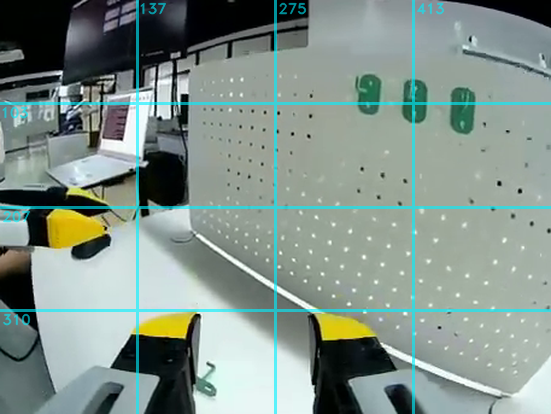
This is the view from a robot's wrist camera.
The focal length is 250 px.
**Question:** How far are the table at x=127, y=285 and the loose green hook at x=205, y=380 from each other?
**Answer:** 24.0 cm

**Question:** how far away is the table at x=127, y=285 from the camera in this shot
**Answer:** 37.0 cm

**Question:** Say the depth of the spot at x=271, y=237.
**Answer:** 39.7 cm

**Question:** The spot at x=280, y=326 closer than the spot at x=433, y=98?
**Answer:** no

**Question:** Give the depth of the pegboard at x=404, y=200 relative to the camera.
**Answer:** 25.0 cm

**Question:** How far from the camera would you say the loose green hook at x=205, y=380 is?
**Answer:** 22.1 cm

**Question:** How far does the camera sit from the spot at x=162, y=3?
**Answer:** 47.1 cm

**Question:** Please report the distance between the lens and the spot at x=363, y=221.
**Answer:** 28.9 cm

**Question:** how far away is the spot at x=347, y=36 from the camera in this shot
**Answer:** 228.8 cm

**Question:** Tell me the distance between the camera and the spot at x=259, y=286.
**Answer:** 42.4 cm

